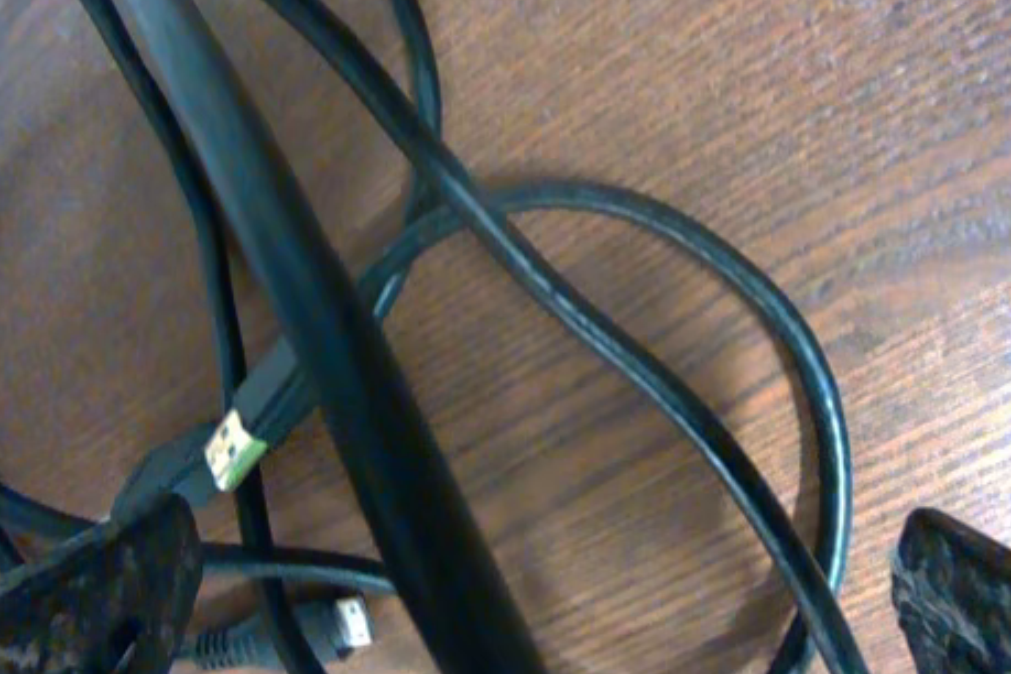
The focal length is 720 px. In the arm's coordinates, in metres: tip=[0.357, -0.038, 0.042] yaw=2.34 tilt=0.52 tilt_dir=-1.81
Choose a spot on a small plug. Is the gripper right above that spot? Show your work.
Small plug: pixel (230, 646)
Where the gripper would land: (630, 462)
Offset right in the image: about -0.096 m
Offset up in the image: about -0.050 m
Image right, in the arm's axes = (cos(yaw), sin(yaw)) = (cos(2.34), sin(2.34)) = (-0.696, 0.718)
Image up, in the arm's axes = (-sin(yaw), cos(yaw)) = (-0.718, -0.696)
Move = offset right * image right + offset up * image up = -0.096 * (-0.696, 0.718) + (-0.050) * (-0.718, -0.696) = (0.103, -0.034) m
New position = tip + move = (0.357, -0.038) + (0.103, -0.034) = (0.460, -0.072) m
Distance to move = sqrt(0.103^2 + (-0.034)^2) = 0.108 m
Lined up (within 0.02 m)? 0.108 >= 0.02, so no
